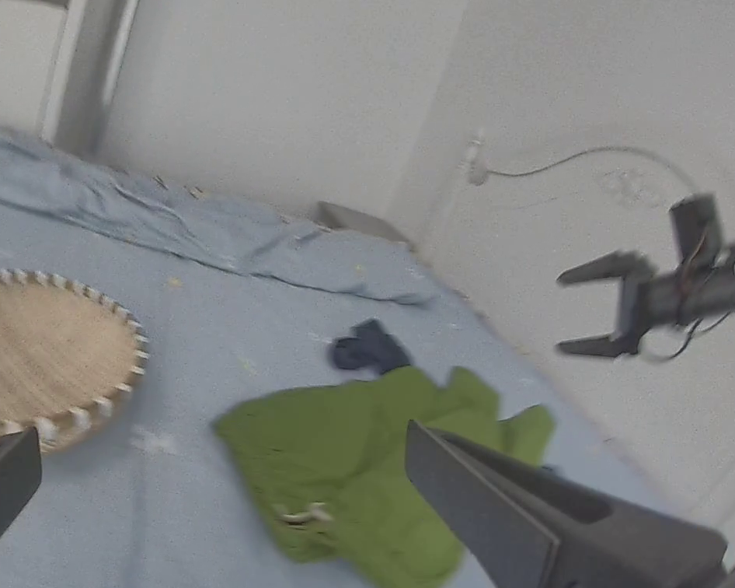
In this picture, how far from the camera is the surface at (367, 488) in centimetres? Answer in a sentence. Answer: Its depth is about 42.7 centimetres.
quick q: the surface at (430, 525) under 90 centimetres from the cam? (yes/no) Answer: yes
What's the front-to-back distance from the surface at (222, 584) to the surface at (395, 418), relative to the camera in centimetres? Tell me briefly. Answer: Just about 35.8 centimetres.
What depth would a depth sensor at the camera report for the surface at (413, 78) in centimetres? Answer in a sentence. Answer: It's roughly 192.6 centimetres from the lens.
